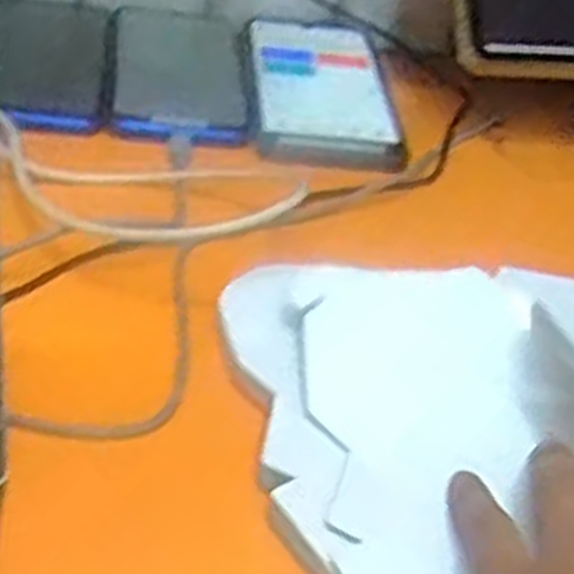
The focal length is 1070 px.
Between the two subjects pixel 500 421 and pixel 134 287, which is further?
pixel 134 287

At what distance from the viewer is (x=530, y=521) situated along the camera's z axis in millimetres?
305

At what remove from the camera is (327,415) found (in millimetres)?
358

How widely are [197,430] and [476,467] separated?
97mm

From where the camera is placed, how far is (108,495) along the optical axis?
0.37 metres

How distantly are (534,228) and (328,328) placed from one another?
256 mm

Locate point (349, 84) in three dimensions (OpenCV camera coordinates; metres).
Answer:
(0.034, -0.112, 0.607)

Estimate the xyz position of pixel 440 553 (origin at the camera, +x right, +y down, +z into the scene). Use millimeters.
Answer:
(45, 78, 311)

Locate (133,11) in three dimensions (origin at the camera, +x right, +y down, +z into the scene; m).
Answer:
(-0.093, -0.165, 0.649)

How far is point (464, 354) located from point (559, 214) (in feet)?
0.81

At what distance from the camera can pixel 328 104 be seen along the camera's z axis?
0.58m

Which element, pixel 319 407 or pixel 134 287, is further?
pixel 134 287

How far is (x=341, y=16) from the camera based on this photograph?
0.67 metres

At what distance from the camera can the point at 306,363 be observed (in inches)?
14.78

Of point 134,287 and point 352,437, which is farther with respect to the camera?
point 134,287

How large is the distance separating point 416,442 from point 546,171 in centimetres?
28.1

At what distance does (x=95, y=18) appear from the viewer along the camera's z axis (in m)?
0.65

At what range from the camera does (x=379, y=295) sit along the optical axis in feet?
1.29

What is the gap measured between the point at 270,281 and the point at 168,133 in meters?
0.16

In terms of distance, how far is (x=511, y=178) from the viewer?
0.59m

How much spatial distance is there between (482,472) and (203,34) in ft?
1.32
